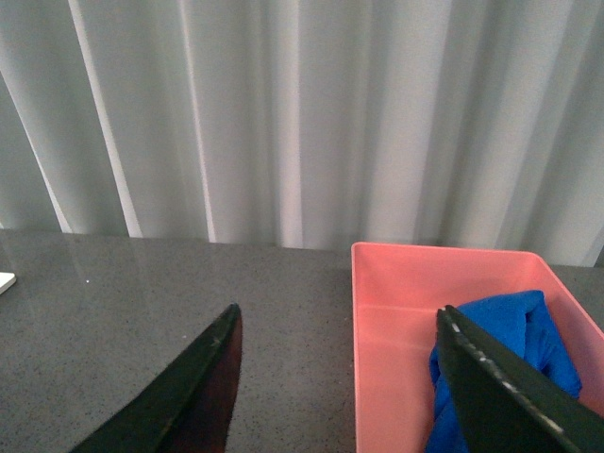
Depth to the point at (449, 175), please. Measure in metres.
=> ~0.62 metres
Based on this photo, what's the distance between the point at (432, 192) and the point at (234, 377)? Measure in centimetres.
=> ~59 centimetres
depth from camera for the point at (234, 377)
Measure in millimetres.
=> ~91 millimetres
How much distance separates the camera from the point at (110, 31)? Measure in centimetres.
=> ~55 centimetres
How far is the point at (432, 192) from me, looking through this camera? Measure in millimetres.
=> ~625 millimetres
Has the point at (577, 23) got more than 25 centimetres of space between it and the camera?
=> yes
